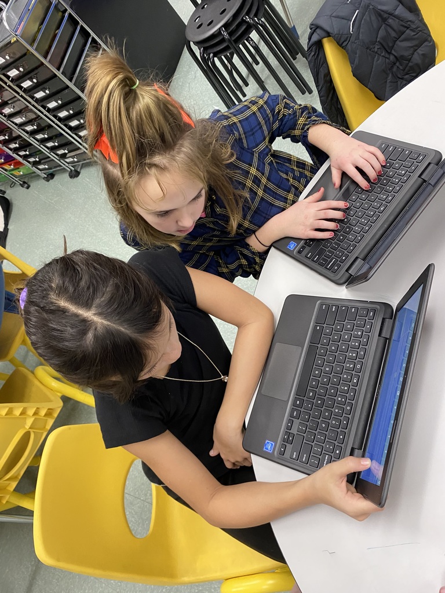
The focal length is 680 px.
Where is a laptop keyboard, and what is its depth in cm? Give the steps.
Position in the image: (327, 385)
Endpoints: (305, 464), (350, 306)
Span in the image = √((350 - 305)² + (464 - 306)²) = 164 px
True span ≈ 24.4 cm
Distance = focal length × true span / span in the image = 680 × 24.4 / 164 = 101.2 cm
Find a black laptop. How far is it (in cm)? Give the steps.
Position in the image: (339, 383)
Endpoints: (295, 468), (430, 264)
Span in the image = √((430 - 295)² + (468 - 264)²) = 245 px
True span ≈ 36.2 cm
Distance = focal length × true span / span in the image = 680 × 36.2 / 245 = 100.5 cm
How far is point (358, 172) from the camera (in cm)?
114.9
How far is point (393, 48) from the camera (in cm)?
135.4
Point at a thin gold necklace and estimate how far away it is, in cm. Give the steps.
Position in the image: (198, 380)
Endpoints: (154, 374), (228, 376)
Span in the image = √((228 - 154)² + (376 - 374)²) = 74 px
True span ≈ 12.7 cm
Distance = focal length × true span / span in the image = 680 × 12.7 / 74 = 116.7 cm
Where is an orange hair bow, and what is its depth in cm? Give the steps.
Position in the image: (105, 142)
Endpoints: (95, 149), (181, 109)
Span in the image = √((181 - 95)² + (149 - 109)²) = 95 px
True span ≈ 15.3 cm
Distance = focal length × true span / span in the image = 680 × 15.3 / 95 = 109.5 cm
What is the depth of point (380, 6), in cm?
130.1
